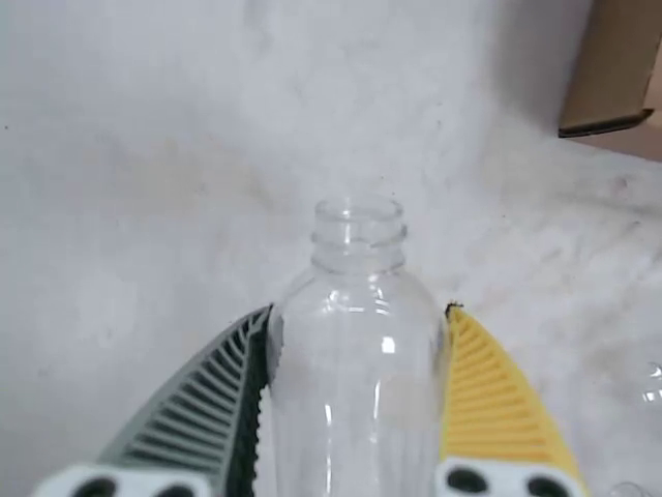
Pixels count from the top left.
[request] I want to know how far the surface at (459, 483) is from the camera. In mm, please.
[reply] roughly 74 mm
[request] Can you tell how far the surface at (645, 437) is from the camera in mm?
[reply] roughly 195 mm
[request] How far off is the surface at (55, 15) from the surface at (645, 437) in mm?
[reply] roughly 290 mm
[request] What's the depth to the surface at (39, 64) in mm?
[reply] roughly 179 mm
